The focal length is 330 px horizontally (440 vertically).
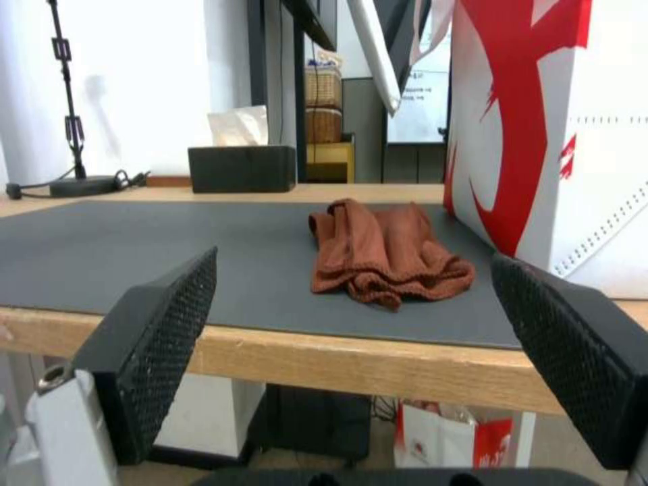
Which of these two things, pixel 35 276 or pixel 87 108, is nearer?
pixel 35 276

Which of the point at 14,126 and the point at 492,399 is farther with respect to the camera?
the point at 14,126

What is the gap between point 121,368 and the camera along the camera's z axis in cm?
6.8

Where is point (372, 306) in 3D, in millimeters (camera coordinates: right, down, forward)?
(34, 34, 241)

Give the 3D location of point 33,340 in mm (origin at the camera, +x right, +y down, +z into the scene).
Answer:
(-218, 54, 245)

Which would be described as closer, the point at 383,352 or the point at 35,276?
the point at 383,352

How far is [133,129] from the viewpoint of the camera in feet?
3.165

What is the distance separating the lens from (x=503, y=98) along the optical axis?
11.62 inches

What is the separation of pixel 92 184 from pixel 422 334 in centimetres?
86.2

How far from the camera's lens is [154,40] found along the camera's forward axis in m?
0.903

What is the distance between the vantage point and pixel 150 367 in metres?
0.078

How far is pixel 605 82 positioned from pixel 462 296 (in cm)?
14.2

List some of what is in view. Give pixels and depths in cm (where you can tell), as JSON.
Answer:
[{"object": "towel", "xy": [385, 252]}, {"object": "black tissue box", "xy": [242, 169], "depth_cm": 75.8}]

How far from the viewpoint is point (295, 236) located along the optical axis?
421 mm

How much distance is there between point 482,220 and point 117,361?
1.158ft

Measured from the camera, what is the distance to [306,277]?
299 millimetres

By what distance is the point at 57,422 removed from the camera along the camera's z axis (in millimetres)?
60

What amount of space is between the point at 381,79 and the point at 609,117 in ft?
2.458
